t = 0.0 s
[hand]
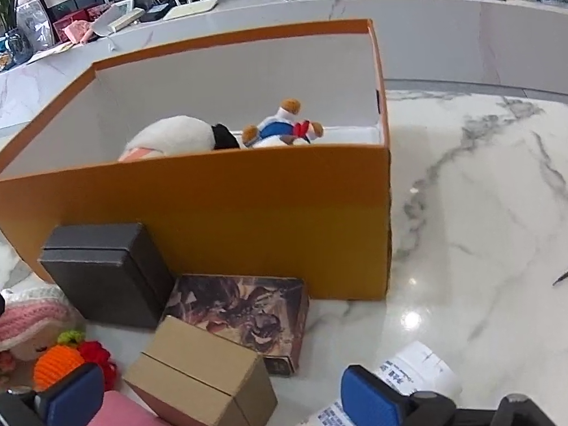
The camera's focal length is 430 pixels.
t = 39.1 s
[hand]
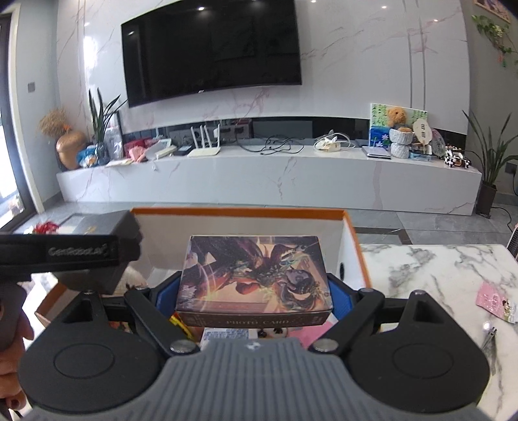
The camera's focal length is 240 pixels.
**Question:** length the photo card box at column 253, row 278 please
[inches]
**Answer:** ~2.9 inches

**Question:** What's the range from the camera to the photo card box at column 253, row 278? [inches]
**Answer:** ~4.7 inches

